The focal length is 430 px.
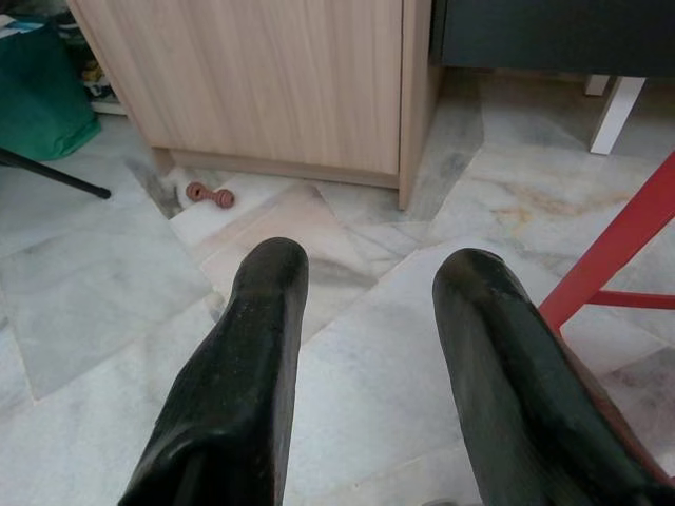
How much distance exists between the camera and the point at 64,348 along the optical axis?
726 mm

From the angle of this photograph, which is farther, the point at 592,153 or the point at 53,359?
the point at 592,153

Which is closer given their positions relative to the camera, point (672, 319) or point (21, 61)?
point (672, 319)

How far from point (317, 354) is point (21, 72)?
0.945 m

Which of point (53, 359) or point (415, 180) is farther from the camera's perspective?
point (415, 180)

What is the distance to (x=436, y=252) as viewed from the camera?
79.2 cm

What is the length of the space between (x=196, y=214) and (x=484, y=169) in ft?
2.065

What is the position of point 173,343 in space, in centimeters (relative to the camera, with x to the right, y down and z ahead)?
(-28.0, 15.4, 71.0)

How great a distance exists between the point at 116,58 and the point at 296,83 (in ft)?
1.158

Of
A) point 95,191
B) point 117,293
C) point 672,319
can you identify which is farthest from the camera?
point 95,191

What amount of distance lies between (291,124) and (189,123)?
227mm

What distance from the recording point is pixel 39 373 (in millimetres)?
698

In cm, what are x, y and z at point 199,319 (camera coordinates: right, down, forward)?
(-24.3, 11.9, 73.5)

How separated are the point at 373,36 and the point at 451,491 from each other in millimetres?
626

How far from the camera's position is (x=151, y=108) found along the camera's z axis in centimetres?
84.4

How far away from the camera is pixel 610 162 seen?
91.4cm

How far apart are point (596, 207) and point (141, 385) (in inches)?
35.01

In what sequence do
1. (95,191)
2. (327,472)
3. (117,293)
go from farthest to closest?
(95,191) → (117,293) → (327,472)

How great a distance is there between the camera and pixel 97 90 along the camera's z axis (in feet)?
3.827

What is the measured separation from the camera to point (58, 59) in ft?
3.371

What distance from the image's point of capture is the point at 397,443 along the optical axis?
1.895 ft

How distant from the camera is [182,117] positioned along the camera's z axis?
0.839m

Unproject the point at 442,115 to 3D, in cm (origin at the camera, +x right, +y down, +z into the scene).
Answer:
(25.7, -34.3, 106.6)
